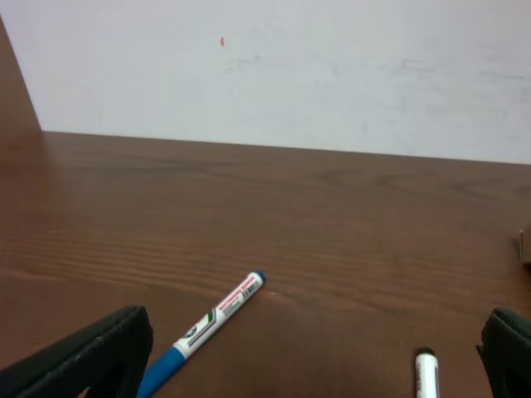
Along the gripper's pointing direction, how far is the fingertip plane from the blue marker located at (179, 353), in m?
0.115
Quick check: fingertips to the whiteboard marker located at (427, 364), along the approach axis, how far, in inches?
4.2
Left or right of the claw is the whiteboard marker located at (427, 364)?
right
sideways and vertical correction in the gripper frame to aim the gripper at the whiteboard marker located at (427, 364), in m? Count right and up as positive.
(0.082, -0.146)
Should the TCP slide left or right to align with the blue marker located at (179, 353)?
left
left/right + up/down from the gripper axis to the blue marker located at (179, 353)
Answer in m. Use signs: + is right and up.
(-0.098, -0.145)
